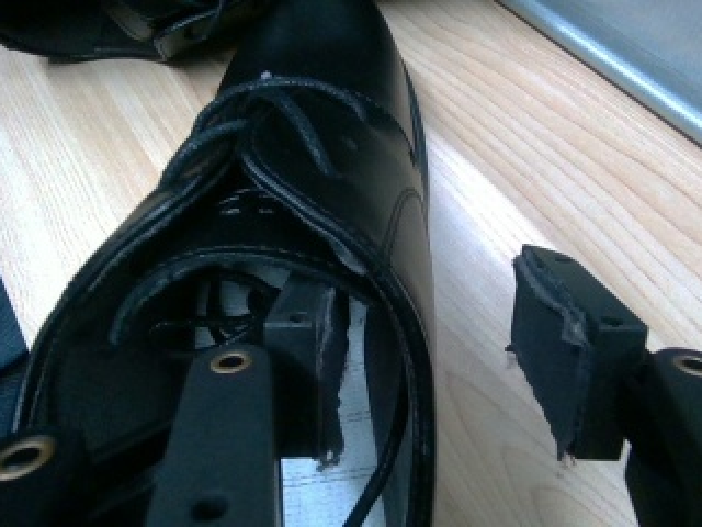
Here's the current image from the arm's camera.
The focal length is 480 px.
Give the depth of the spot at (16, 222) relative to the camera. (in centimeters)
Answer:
Approximately 23.2cm.
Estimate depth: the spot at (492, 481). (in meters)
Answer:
It's 0.154m away.
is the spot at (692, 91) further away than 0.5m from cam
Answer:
No
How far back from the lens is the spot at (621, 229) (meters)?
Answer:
It's about 0.188m away.
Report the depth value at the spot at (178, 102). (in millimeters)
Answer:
That's 253mm.
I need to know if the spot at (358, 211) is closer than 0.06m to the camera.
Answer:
No
